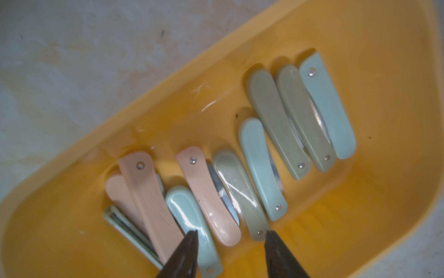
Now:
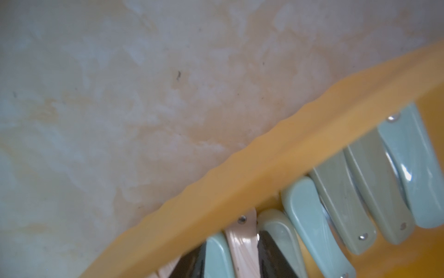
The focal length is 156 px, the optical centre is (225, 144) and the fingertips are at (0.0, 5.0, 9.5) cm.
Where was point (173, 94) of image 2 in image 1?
[157, 48]
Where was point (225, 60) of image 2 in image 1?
[199, 24]
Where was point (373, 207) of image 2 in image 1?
[305, 142]
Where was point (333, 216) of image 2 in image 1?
[279, 150]
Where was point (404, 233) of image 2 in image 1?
[328, 162]
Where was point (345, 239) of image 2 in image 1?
[289, 168]
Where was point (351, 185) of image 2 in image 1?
[289, 126]
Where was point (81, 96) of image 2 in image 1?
[81, 43]
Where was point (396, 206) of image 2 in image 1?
[321, 141]
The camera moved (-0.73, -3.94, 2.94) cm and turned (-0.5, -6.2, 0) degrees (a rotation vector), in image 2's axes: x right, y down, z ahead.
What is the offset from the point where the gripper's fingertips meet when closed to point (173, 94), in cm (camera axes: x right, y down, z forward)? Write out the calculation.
In image 1: (157, 48)
Lens distortion: small, but non-square pixels can throw off triangulation
Depth ~ 8.5 cm
Right of the camera ~ -2.9 cm
Down from the camera ~ -2.5 cm
Offset = (right, down, depth) - fingertips = (-2.9, -2.5, 8.5) - (0.0, 5.0, 9.5) = (-2.9, -7.5, -1.0) cm
If I closed now, would that point be between the fingertips? no
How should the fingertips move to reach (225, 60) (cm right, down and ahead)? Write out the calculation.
In image 1: (199, 24)
Lens distortion: small, but non-square pixels can throw off triangulation
Depth ~ 8.3 cm
Right of the camera ~ 0.0 cm
Down from the camera ~ -4.2 cm
Offset = (right, down, depth) - fingertips = (0.0, -4.2, 8.3) - (0.0, 5.0, 9.5) = (0.0, -9.2, -1.2) cm
If I closed now, would that point be between the fingertips? no
